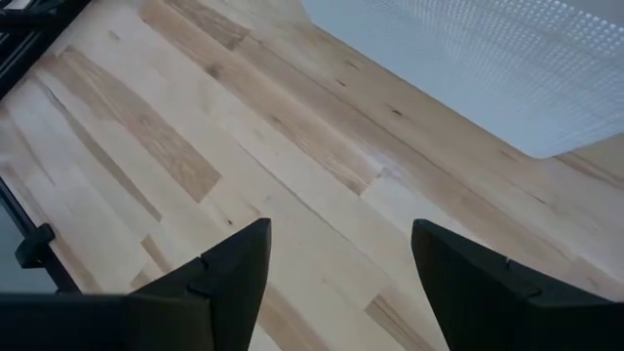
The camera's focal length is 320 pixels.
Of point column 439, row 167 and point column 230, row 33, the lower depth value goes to point column 439, row 167.
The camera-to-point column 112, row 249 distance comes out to 409 mm.
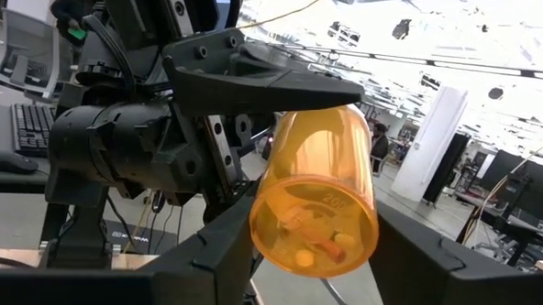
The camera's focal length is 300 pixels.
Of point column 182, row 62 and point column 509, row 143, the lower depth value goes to point column 182, row 62.
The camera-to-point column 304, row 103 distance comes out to 125 mm.
